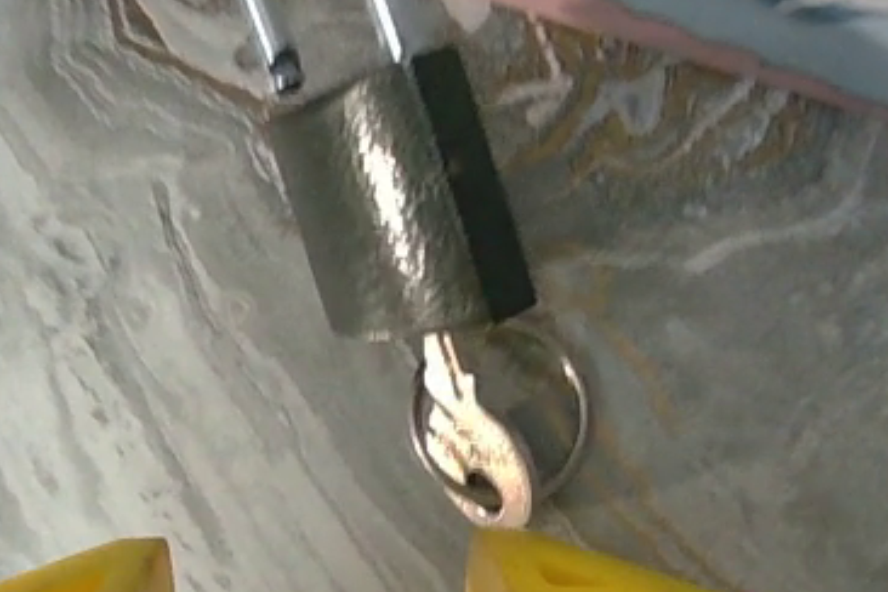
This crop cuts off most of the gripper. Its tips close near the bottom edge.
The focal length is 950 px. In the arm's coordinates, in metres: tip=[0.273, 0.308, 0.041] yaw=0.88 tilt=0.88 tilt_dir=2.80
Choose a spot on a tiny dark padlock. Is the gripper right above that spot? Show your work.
Tiny dark padlock: pixel (396, 197)
Spot straight below the gripper: (398, 580)
Gap right in the picture ~ 0.012 m
Gap up in the picture ~ 0.036 m
Picture right, in the arm's axes = (cos(yaw), sin(yaw)) = (cos(0.88), sin(0.88)) = (0.637, 0.771)
Picture up, in the arm's axes = (-sin(yaw), cos(yaw)) = (-0.771, 0.637)
Move = gap right * picture right + gap up * picture up = 0.012 * (0.637, 0.771) + 0.036 * (-0.771, 0.637) = (-0.020, 0.032) m
Target = tip + move = (0.273, 0.308) + (-0.020, 0.032) = (0.253, 0.340) m
Distance to move = sqrt((-0.020)**2 + 0.032**2) = 0.038 m
Lined up (within 0.02 m)? 0.038 >= 0.02, so no
